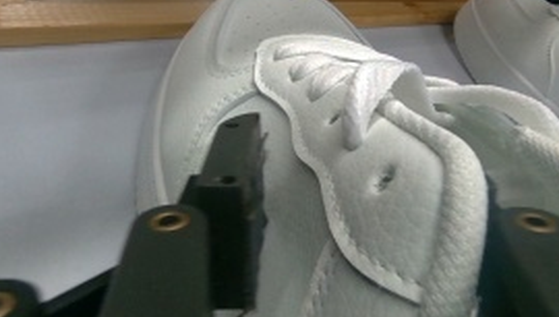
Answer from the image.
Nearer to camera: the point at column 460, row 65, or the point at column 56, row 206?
the point at column 56, row 206
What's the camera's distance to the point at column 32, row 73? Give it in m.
0.196 m
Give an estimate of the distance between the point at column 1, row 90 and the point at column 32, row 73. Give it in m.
0.016 m
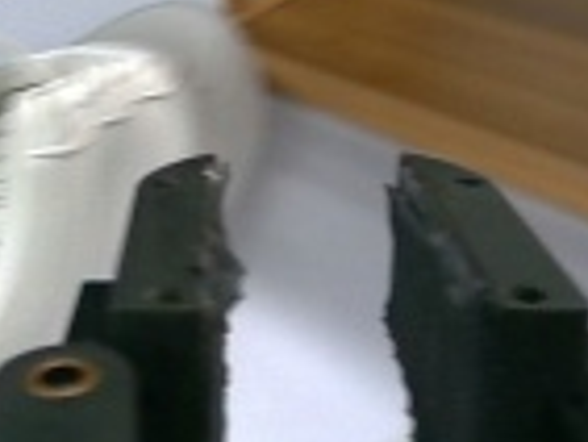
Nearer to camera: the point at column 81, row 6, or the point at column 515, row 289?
the point at column 515, row 289
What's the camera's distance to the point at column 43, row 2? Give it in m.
0.535 m
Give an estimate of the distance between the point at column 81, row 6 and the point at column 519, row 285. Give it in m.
0.492 m
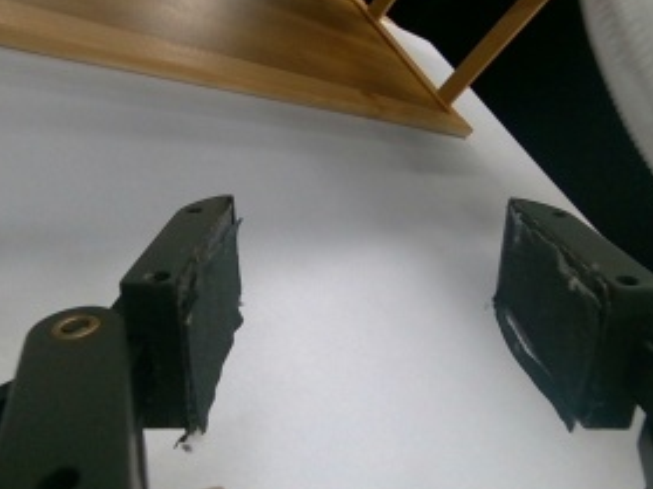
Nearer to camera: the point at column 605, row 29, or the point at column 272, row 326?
the point at column 272, row 326
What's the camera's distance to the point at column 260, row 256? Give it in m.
0.217 m
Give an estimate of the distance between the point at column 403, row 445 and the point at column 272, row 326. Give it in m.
0.069 m
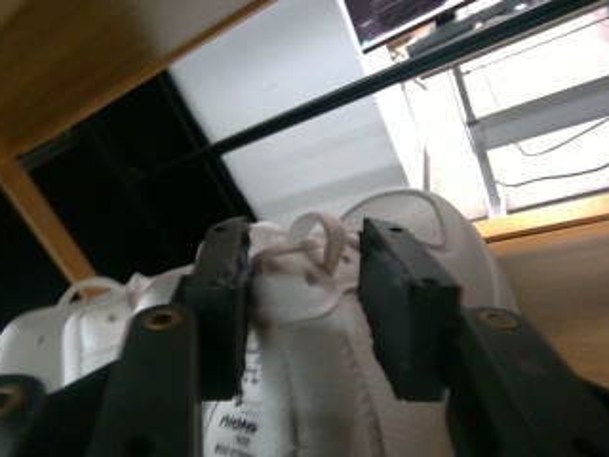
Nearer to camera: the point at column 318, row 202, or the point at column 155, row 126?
the point at column 155, row 126
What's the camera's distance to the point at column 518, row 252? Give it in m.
0.245 m
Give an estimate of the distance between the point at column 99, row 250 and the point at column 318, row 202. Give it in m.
0.945 m
